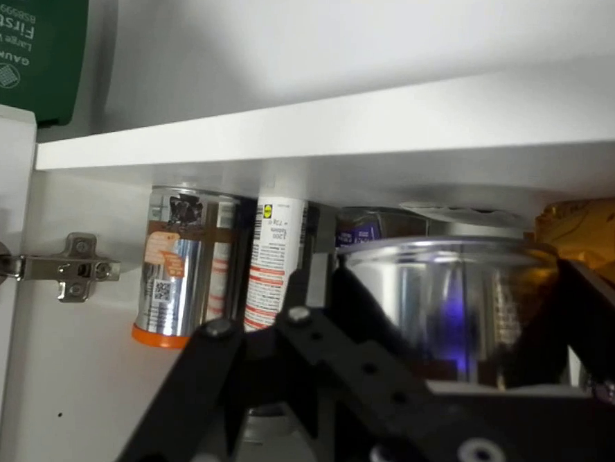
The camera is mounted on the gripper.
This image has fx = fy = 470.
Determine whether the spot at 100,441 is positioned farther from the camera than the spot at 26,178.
yes
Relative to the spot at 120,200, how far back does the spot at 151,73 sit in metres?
The spot at 151,73 sits 0.430 m further back.
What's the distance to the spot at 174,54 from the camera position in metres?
The camera is 0.761 m from the spot at 174,54.
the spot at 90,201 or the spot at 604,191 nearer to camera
It looks like the spot at 604,191 is nearer.
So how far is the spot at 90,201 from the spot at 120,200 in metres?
Somewhere around 0.022 m.
